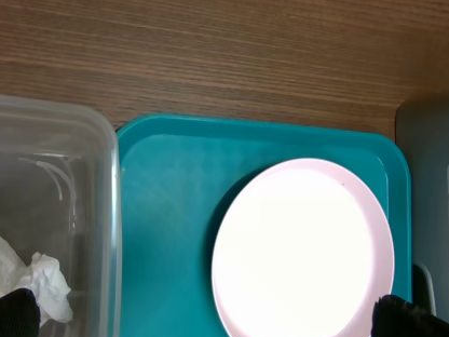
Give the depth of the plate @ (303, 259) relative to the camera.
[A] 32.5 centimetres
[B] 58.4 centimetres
A
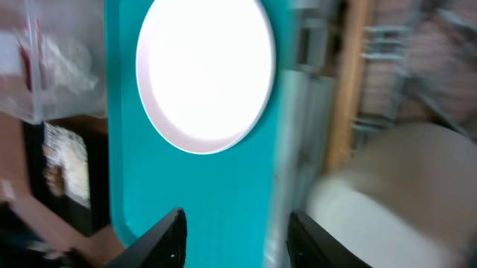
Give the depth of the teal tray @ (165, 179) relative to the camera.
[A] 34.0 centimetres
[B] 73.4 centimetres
A
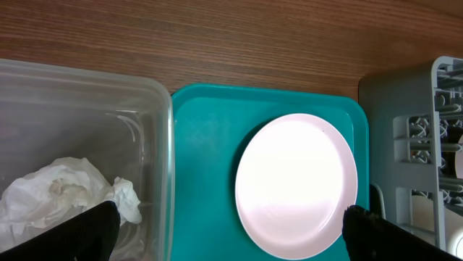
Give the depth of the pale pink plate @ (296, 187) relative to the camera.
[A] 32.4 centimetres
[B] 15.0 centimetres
A
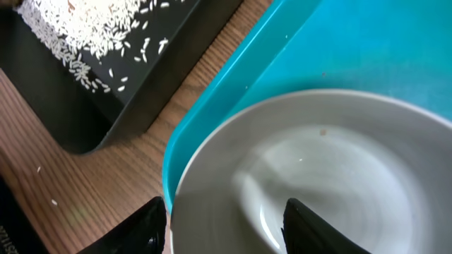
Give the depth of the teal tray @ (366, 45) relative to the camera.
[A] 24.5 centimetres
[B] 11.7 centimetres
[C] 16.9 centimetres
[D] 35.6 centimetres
B
